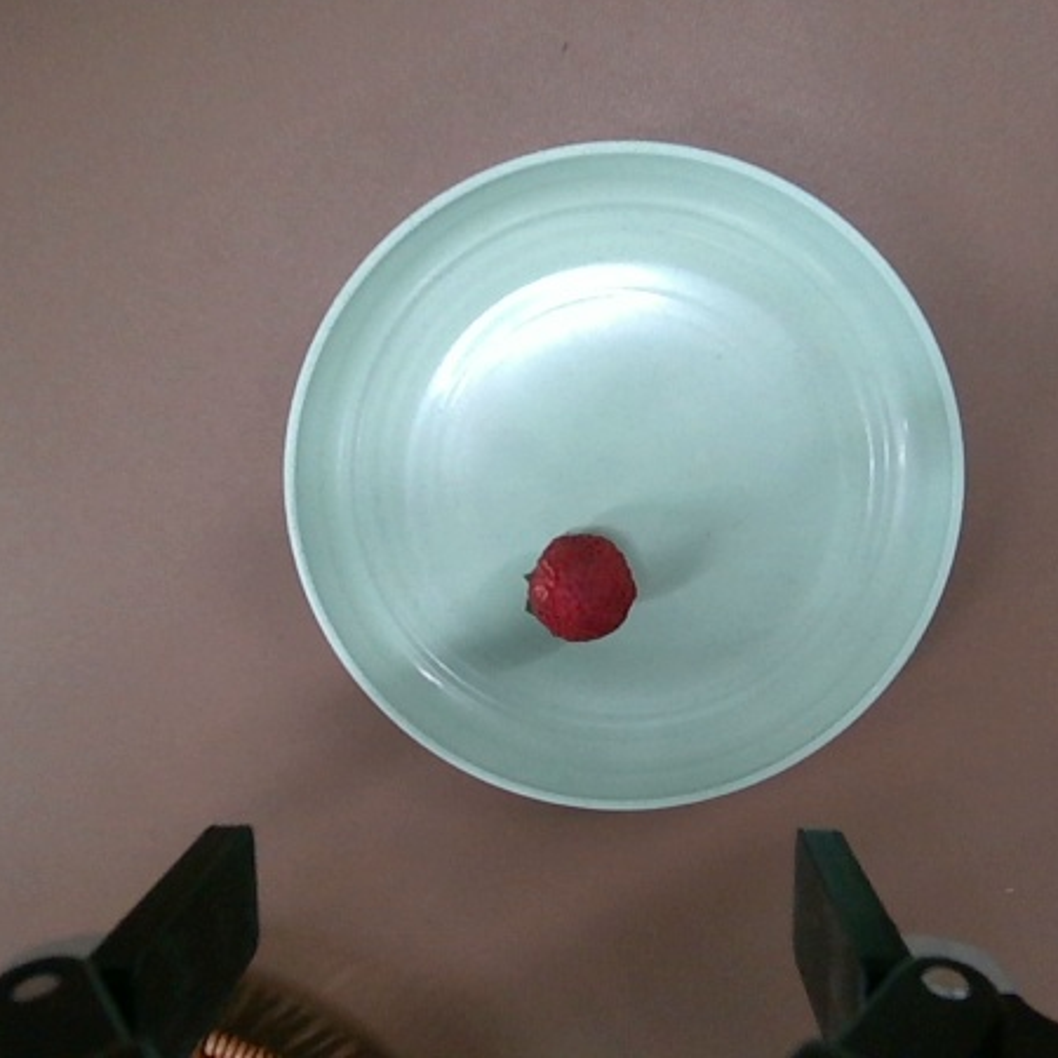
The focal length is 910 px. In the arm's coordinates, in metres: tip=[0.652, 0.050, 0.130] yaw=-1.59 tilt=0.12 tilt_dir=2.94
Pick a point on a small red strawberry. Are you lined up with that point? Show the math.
Small red strawberry: at (581, 588)
Going straight down, the gripper lands at: (558, 641)
Gap right in the image ≈ 0.008 m
Gap up in the image ≈ 0.016 m
Image right, in the arm's axes = (cos(yaw), sin(yaw)) = (cos(-1.59), sin(-1.59)) = (-0.019, -1.000)
Image up, in the arm's axes = (-sin(yaw), cos(yaw)) = (1.000, -0.019)
Move = gap right × image right + gap up × image up = 0.008 × (-0.019, -1.000) + 0.016 × (1.000, -0.019) = (0.016, -0.008) m
New position = tip + move = (0.652, 0.050) + (0.016, -0.008) = (0.668, 0.042) m
Length of the move = √(0.016² + (-0.008)²) = 0.018 m
Lined up (within 0.02 m)? 0.018 < 0.02, so yes
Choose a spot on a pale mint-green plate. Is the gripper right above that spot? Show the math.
Pale mint-green plate: at (638, 342)
Going straight down, the gripper lands at: (558, 641)
Gap right in the image ≈ 0.025 m
Gap up in the image ≈ 0.086 m
Image right, in the arm's axes = (cos(yaw), sin(yaw)) = (cos(-1.59), sin(-1.59)) = (-0.019, -1.000)
Image up, in the arm's axes = (-sin(yaw), cos(yaw)) = (1.000, -0.019)
Move = gap right × image right + gap up × image up = 0.025 × (-0.019, -1.000) + 0.086 × (1.000, -0.019) = (0.086, -0.027) m
New position = tip + move = (0.652, 0.050) + (0.086, -0.027) = (0.738, 0.023) m
Length of the move = √(0.086² + (-0.027)²) = 0.090 m
Lined up (within 0.02 m)? 0.090 ≥ 0.02, so no
